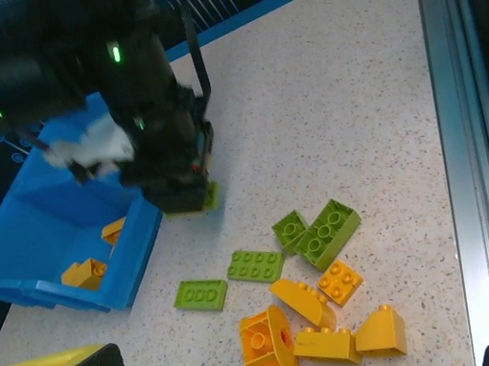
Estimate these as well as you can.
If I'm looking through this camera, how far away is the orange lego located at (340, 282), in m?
0.336 m
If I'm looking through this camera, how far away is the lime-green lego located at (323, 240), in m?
0.356 m
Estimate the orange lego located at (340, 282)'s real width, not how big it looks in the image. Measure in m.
0.033 m
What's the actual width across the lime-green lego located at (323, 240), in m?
0.037 m
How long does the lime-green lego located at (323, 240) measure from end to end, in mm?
63 mm
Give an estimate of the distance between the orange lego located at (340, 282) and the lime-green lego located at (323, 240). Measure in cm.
4.4 cm
